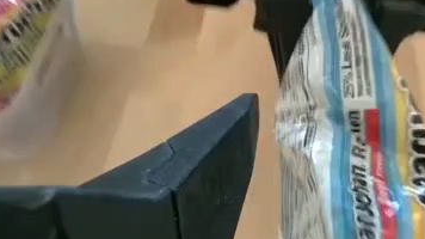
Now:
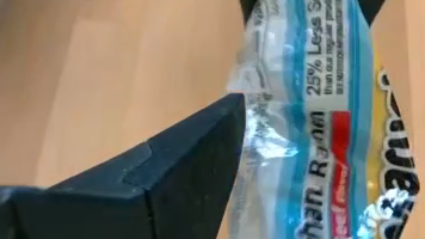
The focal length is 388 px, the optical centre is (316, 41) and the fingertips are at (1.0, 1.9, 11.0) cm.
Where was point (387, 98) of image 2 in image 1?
[406, 97]
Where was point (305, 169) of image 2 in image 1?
[348, 154]
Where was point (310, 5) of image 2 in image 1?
[341, 33]
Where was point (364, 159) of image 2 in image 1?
[394, 147]
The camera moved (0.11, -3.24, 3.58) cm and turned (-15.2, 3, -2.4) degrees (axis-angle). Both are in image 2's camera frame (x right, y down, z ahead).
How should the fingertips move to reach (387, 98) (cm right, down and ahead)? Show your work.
Match in image 1: (406, 97)
Lens distortion: small
With the camera's turn undone = (406, 97) rotated by (15.2, -3, 2.4) degrees = (384, -3)
Shift in y = -3 - 98 = -101 px
Pixels from centre = -3 - 41 = -44 px
Depth = (focal length * move down - pixels from centre * move ahead) / shift = (388 * (-3.24) - (-44) * 3.58) / (-101) = (-1257.12 - (-157.52)) / (-101) = -1099.6 / (-101) = 10.9 cm
Right of the camera = (x - centre x) * depth / focal length = (387 - 316) * 10.9 / 388 = 2.0 cm
Down from the camera = (y - centre y) * depth / focal length = (98 - 41) * 10.9 / 388 = 1.6 cm
Offset = (right, down, depth) - fingertips = (2.0, 1.6, 10.9) - (1.0, 1.9, 11.0) = (1.0, -0.3, -0.1) cm
Is that point where the fingertips would close? yes
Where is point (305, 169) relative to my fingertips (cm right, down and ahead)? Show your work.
Match in image 1: (348, 154)
Lens distortion: small
With the camera's turn undone = (348, 154) rotated by (15.2, -3, 2.4) degrees = (324, 49)
Shift in y = 49 - 169 = -120 px
Pixels from centre = 49 - 41 = 8 px
Depth = (focal length * move down - pixels from centre * move ahead) / shift = (388 * (-3.24) - 8 * 3.58) / (-120) = (-1257.12 - 28.64) / (-120) = -1285.76 / (-120) = 10.7 cm
Right of the camera = (x - centre x) * depth / focal length = (305 - 316) * 10.7 / 388 = -0.3 cm
Down from the camera = (y - centre y) * depth / focal length = (169 - 41) * 10.7 / 388 = 3.5 cm
Offset = (right, down, depth) - fingertips = (-0.3, 3.5, 10.7) - (1.0, 1.9, 11.0) = (-1.3, 1.6, -0.3) cm
Is that point where the fingertips would close? maybe
